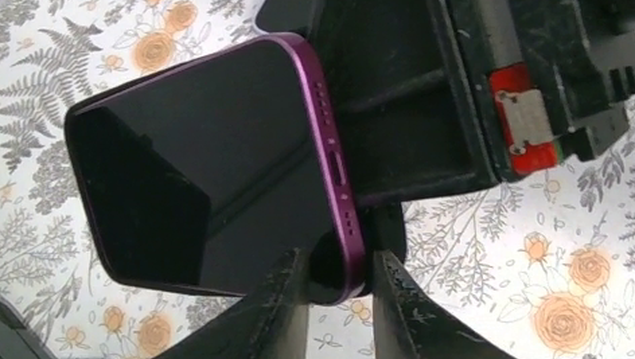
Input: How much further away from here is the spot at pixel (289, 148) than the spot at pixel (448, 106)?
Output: roughly 29 mm
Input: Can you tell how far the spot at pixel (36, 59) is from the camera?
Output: roughly 567 mm
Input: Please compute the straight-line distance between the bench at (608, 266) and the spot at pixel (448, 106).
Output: roughly 329 mm
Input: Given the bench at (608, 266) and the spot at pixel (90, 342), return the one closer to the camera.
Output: the bench at (608, 266)
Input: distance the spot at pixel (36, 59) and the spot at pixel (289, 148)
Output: roughly 501 mm
